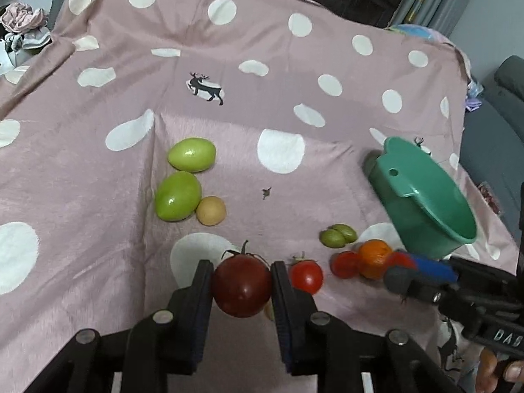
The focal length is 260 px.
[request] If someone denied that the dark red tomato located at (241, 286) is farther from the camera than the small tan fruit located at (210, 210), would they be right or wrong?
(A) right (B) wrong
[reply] A
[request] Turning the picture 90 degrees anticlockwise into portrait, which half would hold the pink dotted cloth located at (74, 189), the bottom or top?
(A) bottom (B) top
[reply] A
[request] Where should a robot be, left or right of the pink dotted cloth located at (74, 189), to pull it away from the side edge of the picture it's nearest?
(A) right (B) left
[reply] A
